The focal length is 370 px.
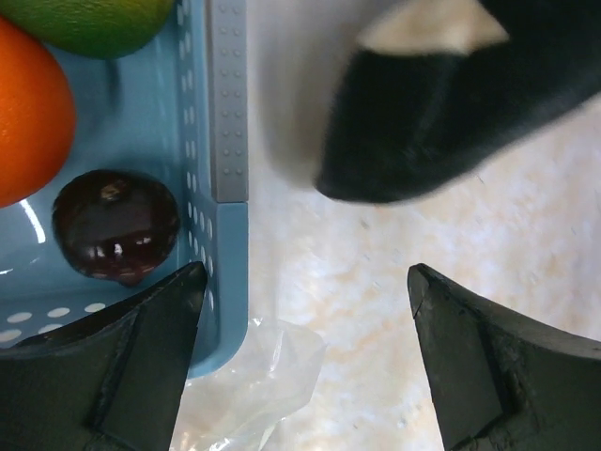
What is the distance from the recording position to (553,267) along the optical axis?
333 millimetres

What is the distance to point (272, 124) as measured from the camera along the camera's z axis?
0.687ft

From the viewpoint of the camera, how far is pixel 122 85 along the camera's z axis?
0.17m

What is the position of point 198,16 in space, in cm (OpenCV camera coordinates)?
(-3.6, -7.1, 12.3)

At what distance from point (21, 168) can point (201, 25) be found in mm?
79

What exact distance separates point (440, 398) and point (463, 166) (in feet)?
0.37

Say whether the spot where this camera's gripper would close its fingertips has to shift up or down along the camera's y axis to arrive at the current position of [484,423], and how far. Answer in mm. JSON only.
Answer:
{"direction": "down", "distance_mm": 27}

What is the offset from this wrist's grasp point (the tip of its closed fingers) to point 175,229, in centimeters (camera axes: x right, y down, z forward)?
(-5.8, -1.8, 1.1)

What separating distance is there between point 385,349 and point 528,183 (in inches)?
7.02

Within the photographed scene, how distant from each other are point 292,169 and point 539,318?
284mm

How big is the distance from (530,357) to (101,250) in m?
0.14

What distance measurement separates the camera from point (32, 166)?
0.419 ft

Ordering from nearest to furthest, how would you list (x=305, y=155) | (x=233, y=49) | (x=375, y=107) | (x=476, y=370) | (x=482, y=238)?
(x=476, y=370) < (x=233, y=49) < (x=375, y=107) < (x=305, y=155) < (x=482, y=238)

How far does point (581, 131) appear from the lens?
31.0cm

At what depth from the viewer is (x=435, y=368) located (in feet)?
0.39

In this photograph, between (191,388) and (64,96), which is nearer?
(64,96)

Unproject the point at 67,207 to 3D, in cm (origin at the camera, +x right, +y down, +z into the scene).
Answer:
(-9.2, -0.7, 14.0)

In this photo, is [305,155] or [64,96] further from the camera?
[305,155]

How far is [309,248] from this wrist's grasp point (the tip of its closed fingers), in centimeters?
8.5

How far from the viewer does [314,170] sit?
0.22m

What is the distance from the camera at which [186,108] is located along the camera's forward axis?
162 millimetres

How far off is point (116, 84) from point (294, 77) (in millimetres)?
93

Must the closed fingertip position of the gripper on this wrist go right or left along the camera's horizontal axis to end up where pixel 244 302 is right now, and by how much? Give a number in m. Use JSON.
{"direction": "left", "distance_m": 0.024}

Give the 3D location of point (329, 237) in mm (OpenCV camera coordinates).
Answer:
(15, 7, 238)

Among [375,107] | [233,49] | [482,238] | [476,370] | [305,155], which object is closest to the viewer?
[476,370]

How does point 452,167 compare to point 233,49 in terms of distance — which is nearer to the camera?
point 233,49

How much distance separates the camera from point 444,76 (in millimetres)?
149
